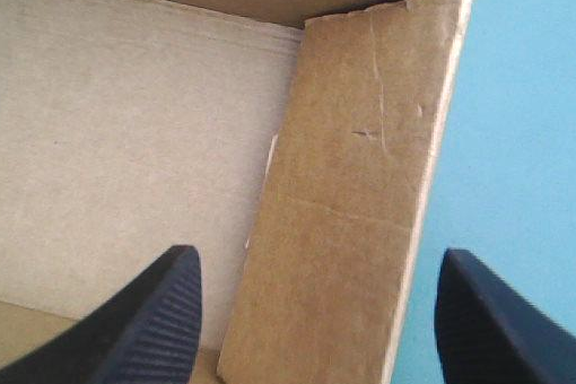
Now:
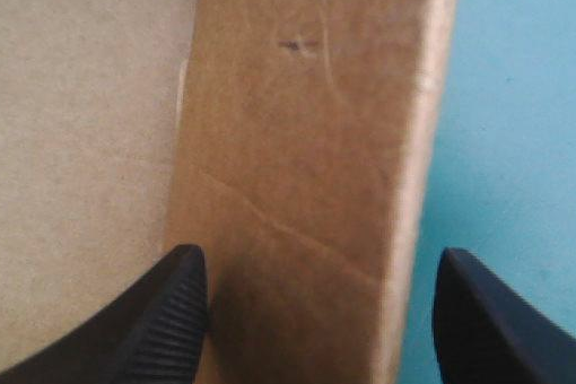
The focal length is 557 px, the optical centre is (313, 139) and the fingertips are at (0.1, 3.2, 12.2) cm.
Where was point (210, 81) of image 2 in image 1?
[299, 148]
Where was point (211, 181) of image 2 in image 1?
[298, 201]
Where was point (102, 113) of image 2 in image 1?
[222, 166]
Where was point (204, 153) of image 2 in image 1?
[293, 186]
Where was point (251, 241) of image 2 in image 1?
[331, 227]
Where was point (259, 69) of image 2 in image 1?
[338, 143]
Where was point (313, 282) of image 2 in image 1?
[375, 236]
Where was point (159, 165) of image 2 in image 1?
[254, 200]
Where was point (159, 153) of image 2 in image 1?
[255, 193]
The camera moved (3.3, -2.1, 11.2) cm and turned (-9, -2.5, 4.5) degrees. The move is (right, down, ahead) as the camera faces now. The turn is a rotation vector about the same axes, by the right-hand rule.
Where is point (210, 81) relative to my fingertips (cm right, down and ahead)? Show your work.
Match in image 1: (299, 148)
Lens distortion: small
Without the rotation = (299, 148) rotated by (9, 2.5, -4.5) degrees = (321, 60)
Shift in x = 321 − 210 = 111 px
Pixels from centre = 321 − 313 = 8 px
Depth = (focal length × move right − pixels from centre × move ahead) / shift = (557 × 3.3 − 8 × 11.2) / 111 = (1838.1 − 89.6) / 111 = 1748.5 / 111 = 15.8 cm
Right of the camera = (x − centre x) × depth / focal length = (210 − 313) × 15.8 / 557 = -2.9 cm
Down from the camera = (y − centre y) × depth / focal length = (81 − 139) × 15.8 / 557 = -1.6 cm
Offset = (right, down, depth) − fingertips = (-2.9, -1.6, 15.8) − (0.1, 3.2, 12.2) = (-3.0, -4.8, 3.6) cm
Would closing now pinch that exact spot? no
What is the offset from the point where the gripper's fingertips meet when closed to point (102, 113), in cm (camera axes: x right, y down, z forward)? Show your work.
Match in image 1: (222, 166)
Lens distortion: small
Without the rotation = (222, 166) rotated by (9, 2.5, -4.5) degrees = (245, 85)
Shift in x = 245 − 102 = 143 px
Pixels from centre = 245 − 313 = -68 px
Depth = (focal length × move right − pixels from centre × move ahead) / shift = (557 × 3.3 − (-68) × 11.2) / 143 = (1838.1 − (-761.6)) / 143 = 2599.7 / 143 = 18.2 cm
Right of the camera = (x − centre x) × depth / focal length = (102 − 313) × 18.2 / 557 = -6.9 cm
Down from the camera = (y − centre y) × depth / focal length = (113 − 139) × 18.2 / 557 = -0.8 cm
Offset = (right, down, depth) − fingertips = (-6.9, -0.8, 18.2) − (0.1, 3.2, 12.2) = (-7.0, -4.0, 6.0) cm
Would closing now pinch that exact spot? no
